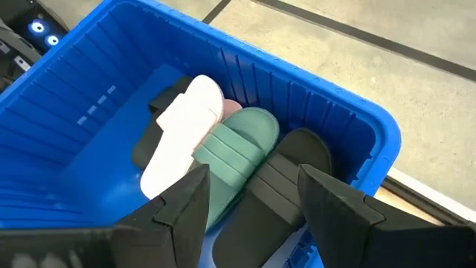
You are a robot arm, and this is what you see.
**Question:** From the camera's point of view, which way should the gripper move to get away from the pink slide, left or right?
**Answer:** Right.

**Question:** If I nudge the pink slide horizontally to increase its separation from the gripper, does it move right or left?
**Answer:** Left.

